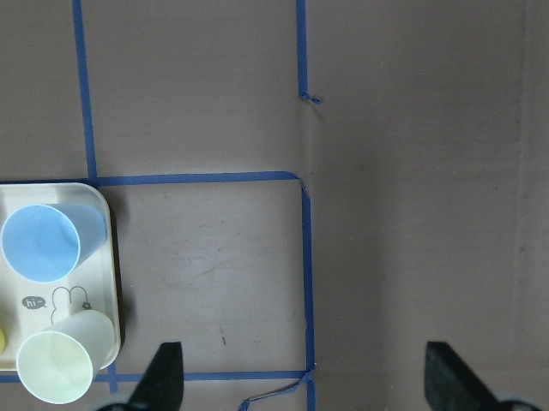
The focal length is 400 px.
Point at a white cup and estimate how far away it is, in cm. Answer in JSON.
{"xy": [60, 360], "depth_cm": 45.1}
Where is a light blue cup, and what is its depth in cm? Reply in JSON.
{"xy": [48, 239], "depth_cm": 43.6}
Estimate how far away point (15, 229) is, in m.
0.393
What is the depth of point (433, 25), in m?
0.425
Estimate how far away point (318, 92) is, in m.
0.435
